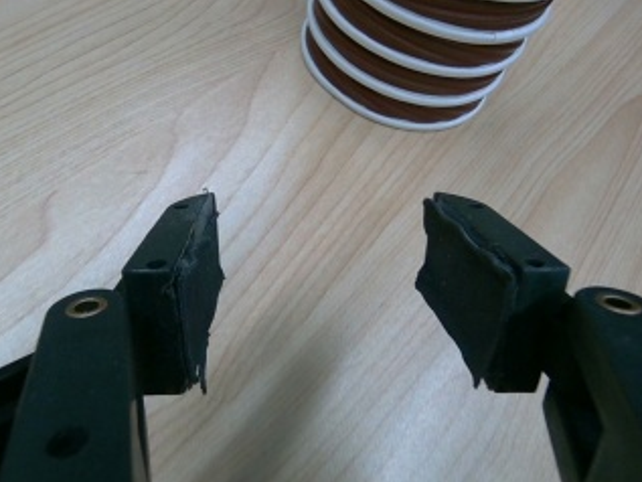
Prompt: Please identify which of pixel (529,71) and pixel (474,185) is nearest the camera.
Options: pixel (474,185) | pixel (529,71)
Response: pixel (474,185)

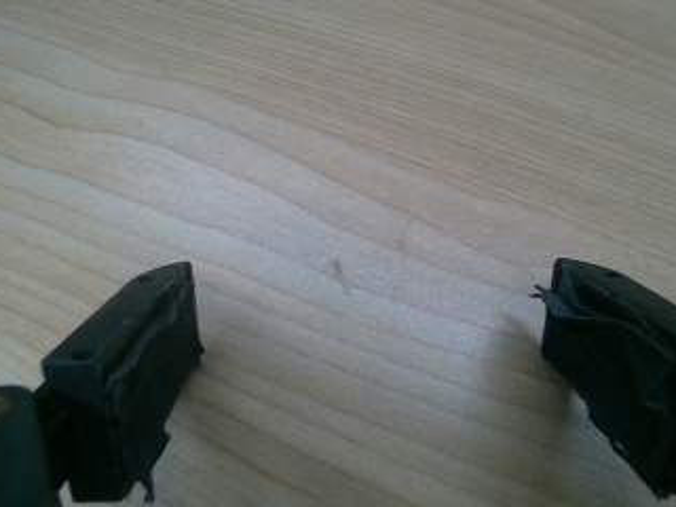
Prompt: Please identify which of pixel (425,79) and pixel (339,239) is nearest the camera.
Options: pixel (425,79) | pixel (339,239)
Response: pixel (339,239)

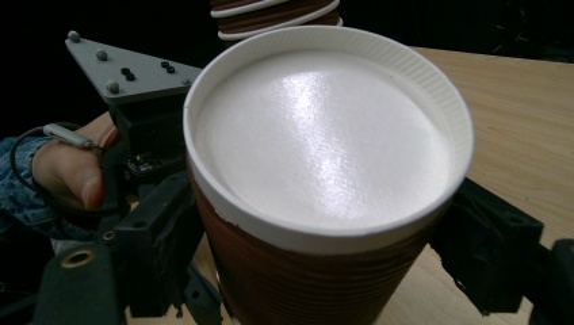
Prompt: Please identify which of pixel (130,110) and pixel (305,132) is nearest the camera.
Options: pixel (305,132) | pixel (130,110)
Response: pixel (305,132)

